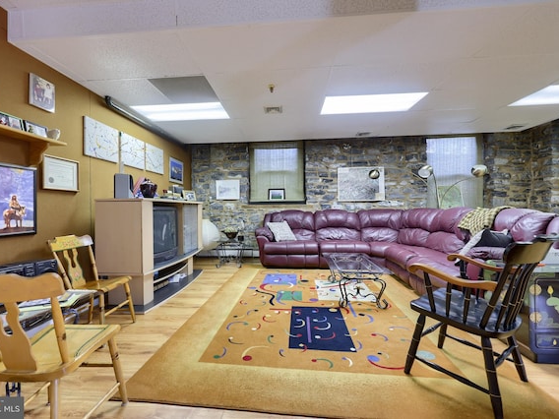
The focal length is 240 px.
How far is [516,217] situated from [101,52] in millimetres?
4226

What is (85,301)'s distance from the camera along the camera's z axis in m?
2.23

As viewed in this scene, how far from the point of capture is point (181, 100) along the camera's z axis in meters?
2.97

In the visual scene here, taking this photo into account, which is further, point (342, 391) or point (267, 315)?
point (267, 315)

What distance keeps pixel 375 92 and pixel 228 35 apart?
1815mm

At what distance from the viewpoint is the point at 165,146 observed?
13.6ft

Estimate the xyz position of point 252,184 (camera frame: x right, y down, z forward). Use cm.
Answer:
(-59, -53, 504)

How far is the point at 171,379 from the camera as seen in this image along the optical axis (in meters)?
1.43

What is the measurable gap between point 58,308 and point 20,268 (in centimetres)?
110

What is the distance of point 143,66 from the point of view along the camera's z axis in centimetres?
218

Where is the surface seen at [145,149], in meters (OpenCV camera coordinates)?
(-2.01, -0.89, 3.50)

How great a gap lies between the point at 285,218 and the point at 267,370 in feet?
10.8

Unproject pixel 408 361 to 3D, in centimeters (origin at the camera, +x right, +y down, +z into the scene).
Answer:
(79, 93, 150)

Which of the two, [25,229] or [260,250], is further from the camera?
[260,250]

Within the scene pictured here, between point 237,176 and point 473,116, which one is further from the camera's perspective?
point 237,176

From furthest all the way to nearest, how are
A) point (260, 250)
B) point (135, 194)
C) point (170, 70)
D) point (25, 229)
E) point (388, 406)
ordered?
point (260, 250) → point (135, 194) → point (170, 70) → point (25, 229) → point (388, 406)

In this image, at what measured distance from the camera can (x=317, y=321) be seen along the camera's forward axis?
2173 millimetres

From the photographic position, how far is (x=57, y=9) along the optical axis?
5.82 ft

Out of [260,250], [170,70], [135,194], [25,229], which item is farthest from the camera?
[260,250]

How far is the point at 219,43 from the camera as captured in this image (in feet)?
6.29

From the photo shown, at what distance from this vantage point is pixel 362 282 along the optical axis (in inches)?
129

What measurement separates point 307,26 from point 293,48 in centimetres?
25

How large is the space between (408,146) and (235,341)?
4758mm
